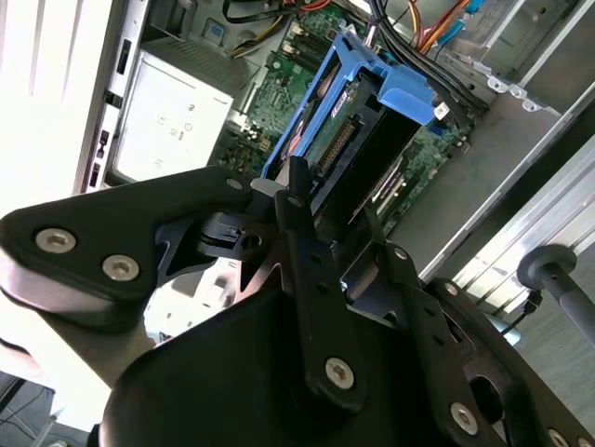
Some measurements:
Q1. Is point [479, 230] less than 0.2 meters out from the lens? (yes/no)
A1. no

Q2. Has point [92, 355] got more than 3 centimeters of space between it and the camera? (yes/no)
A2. yes

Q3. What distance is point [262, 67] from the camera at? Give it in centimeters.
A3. 42.2 centimeters

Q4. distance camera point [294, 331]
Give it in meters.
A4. 0.073 meters

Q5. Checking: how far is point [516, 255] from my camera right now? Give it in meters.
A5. 0.544 meters

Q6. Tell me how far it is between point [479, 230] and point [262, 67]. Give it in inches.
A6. 11.4 inches

